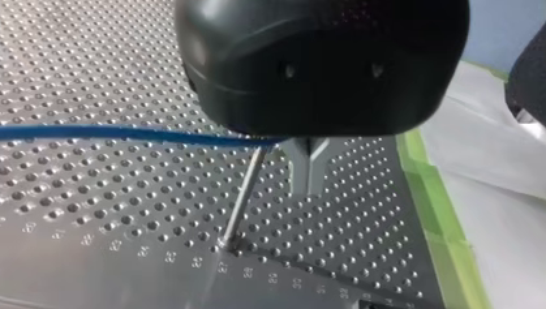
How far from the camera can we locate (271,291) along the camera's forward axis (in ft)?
0.976

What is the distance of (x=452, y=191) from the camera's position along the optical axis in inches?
18.49

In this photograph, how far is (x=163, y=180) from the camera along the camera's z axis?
348mm

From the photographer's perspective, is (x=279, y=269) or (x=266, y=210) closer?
(x=279, y=269)

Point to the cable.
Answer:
(114,133)

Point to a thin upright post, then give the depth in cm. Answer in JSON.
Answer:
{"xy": [241, 194], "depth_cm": 28.2}

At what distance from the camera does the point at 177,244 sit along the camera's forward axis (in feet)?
1.000

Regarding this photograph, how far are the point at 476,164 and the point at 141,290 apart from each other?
0.462 m

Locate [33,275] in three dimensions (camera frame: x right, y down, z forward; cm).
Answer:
(-15.5, 7.8, 25.5)

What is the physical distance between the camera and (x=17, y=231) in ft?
0.903

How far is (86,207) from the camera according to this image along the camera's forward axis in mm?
305

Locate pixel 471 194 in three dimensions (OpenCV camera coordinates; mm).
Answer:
(239, 49, 476)

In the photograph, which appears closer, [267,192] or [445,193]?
[267,192]

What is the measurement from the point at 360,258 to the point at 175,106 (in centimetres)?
25.0

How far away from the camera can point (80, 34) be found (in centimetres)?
48.4

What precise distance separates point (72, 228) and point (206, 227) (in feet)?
0.321

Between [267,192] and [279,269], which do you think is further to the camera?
[267,192]

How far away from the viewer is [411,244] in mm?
380

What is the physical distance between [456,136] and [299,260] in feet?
1.255
